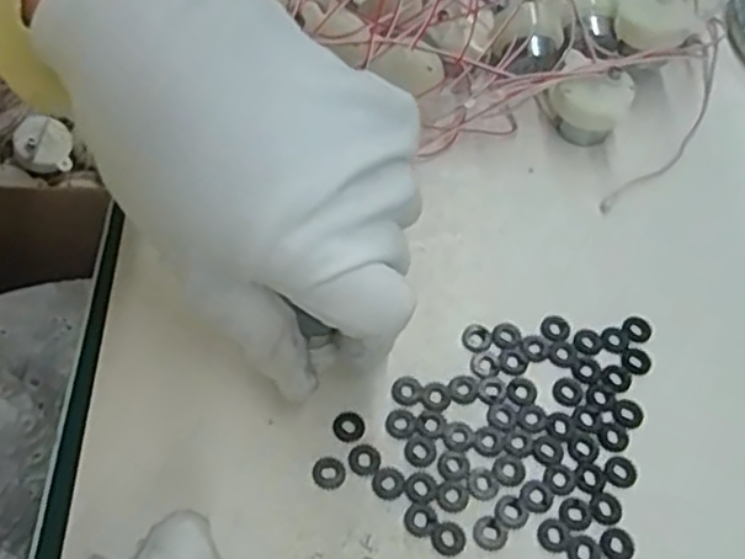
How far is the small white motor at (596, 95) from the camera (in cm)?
34.8
